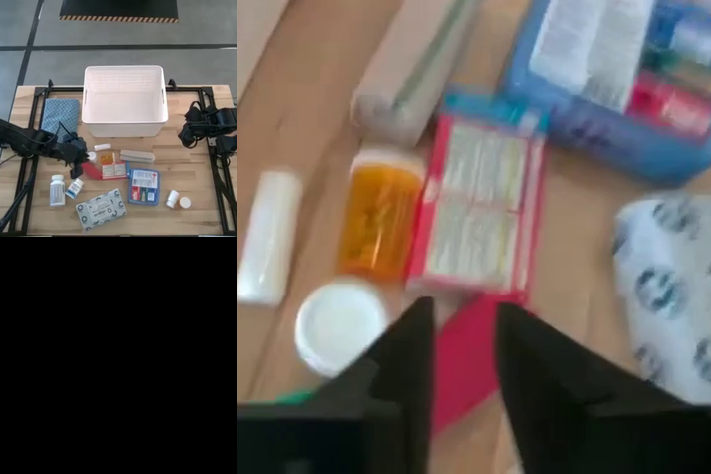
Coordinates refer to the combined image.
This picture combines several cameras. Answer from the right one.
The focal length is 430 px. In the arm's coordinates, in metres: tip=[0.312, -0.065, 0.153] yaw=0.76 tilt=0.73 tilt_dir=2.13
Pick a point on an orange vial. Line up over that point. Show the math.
Orange vial: pixel (381, 212)
Where the gripper would land: (396, 366)
Offset right in the picture ≈ -0.015 m
Offset up in the picture ≈ 0.087 m
Picture right, in the arm's axes = (cos(yaw), sin(yaw)) = (cos(0.76), sin(0.76)) = (0.725, 0.689)
Picture up, in the arm's axes = (-sin(yaw), cos(yaw)) = (-0.689, 0.725)
Move = offset right × picture right + offset up × picture up = -0.015 × (0.725, 0.689) + 0.087 × (-0.689, 0.725) = (-0.071, 0.053) m
Goal = tip + move = (0.312, -0.065) + (-0.071, 0.053) = (0.241, -0.012) m
Distance to move = √((-0.071)² + 0.053²) = 0.089 m
Lined up before the move (within 0.02 m)? 0.089 ≥ 0.02, so no
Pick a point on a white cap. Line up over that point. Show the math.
White cap: pixel (340, 326)
Where the gripper would land: (396, 366)
Offset right in the picture ≈ -0.034 m
Offset up in the picture ≈ 0.013 m
Picture right, in the arm's axes = (cos(yaw), sin(yaw)) = (cos(0.76), sin(0.76)) = (0.725, 0.689)
Picture up, in the arm's axes = (-sin(yaw), cos(yaw)) = (-0.689, 0.725)
Move = offset right × picture right + offset up × picture up = -0.034 × (0.725, 0.689) + 0.013 × (-0.689, 0.725) = (-0.034, -0.014) m
Goal = tip + move = (0.312, -0.065) + (-0.034, -0.014) = (0.278, -0.079) m
Distance to move = √((-0.034)² + (-0.014)²) = 0.037 m
Lined up before the move (within 0.02 m)? 0.037 ≥ 0.02, so no
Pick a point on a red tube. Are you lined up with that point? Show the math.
Red tube: pixel (463, 375)
Where the gripper would land: (396, 366)
Offset right in the picture ≈ 0.033 m
Offset up in the picture ≈ -0.008 m
Picture right, in the arm's axes = (cos(yaw), sin(yaw)) = (cos(0.76), sin(0.76)) = (0.725, 0.689)
Picture up, in the arm's axes = (-sin(yaw), cos(yaw)) = (-0.689, 0.725)
Move = offset right × picture right + offset up × picture up = 0.033 × (0.725, 0.689) + (-0.008) × (-0.689, 0.725) = (0.029, 0.017) m
Goal = tip + move = (0.312, -0.065) + (0.029, 0.017) = (0.341, -0.048) m
Distance to move = √(0.029² + 0.017²) = 0.034 m
Lined up (within 0.02 m)? 0.034 ≥ 0.02, so no
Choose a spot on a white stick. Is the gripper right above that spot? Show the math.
White stick: pixel (268, 237)
Where the gripper would land: (396, 366)
Offset right in the picture ≈ -0.081 m
Offset up in the picture ≈ 0.070 m
Picture right, in the arm's axes = (cos(yaw), sin(yaw)) = (cos(0.76), sin(0.76)) = (0.725, 0.689)
Picture up, in the arm's axes = (-sin(yaw), cos(yaw)) = (-0.689, 0.725)
Move = offset right × picture right + offset up × picture up = -0.081 × (0.725, 0.689) + 0.070 × (-0.689, 0.725) = (-0.107, -0.005) m
Goal = tip + move = (0.312, -0.065) + (-0.107, -0.005) = (0.205, -0.070) m
Distance to move = √((-0.107)² + (-0.005)²) = 0.107 m
Lined up (within 0.02 m)? 0.107 ≥ 0.02, so no
